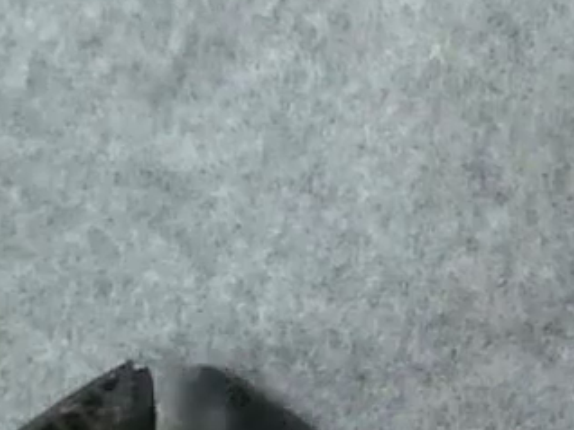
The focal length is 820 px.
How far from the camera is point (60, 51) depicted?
0.13 meters

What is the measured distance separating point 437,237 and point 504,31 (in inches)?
1.50

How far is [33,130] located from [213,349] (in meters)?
0.04

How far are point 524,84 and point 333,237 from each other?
0.04 metres

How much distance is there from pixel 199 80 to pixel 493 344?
2.68 inches

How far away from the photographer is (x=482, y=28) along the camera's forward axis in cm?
15.0

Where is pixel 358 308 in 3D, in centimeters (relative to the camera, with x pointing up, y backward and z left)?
(-1.6, -14.0, -1.2)

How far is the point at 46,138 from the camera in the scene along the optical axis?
5.02 inches

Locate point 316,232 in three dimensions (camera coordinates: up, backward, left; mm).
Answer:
(-3, -139, -5)

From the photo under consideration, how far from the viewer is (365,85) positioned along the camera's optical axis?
144mm

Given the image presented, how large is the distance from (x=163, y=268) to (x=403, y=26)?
0.06 m

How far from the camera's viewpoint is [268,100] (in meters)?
0.14

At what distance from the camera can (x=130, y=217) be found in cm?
13.1

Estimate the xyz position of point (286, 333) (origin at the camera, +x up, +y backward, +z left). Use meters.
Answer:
(-0.020, -0.136, 0.000)

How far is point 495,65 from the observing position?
0.493 feet

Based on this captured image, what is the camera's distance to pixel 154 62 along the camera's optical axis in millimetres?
134

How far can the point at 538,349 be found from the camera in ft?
0.49

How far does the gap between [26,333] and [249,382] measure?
0.04 meters
